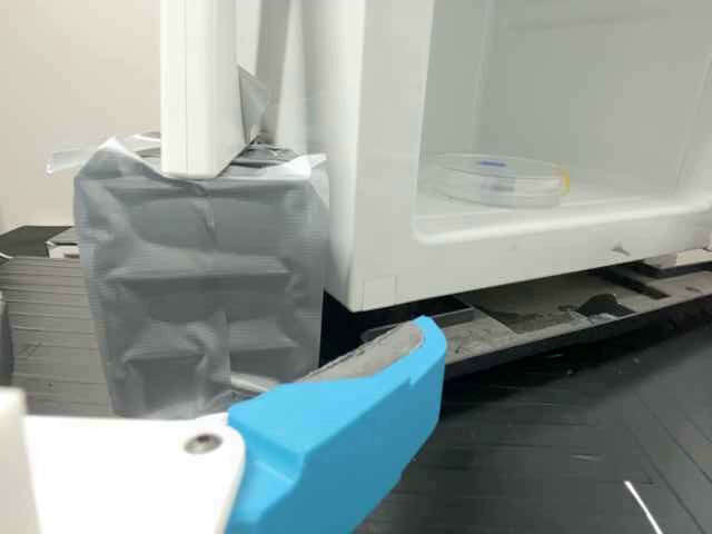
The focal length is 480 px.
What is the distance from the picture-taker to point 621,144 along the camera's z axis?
36.3 centimetres

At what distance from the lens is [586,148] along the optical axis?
384mm

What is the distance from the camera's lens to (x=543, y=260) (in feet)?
0.854

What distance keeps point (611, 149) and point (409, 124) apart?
0.805 ft

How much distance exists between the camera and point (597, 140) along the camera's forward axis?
377 mm

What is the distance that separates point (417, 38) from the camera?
0.182 m

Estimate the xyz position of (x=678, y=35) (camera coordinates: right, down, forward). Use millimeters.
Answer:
(212, -155, 327)

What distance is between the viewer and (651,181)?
1.136 feet

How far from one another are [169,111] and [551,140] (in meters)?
0.338

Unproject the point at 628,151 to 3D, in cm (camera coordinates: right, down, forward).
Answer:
(19.5, -8.4, 35.8)

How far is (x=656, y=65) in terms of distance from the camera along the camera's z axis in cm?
33.9

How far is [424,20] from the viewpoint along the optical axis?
18.0 cm
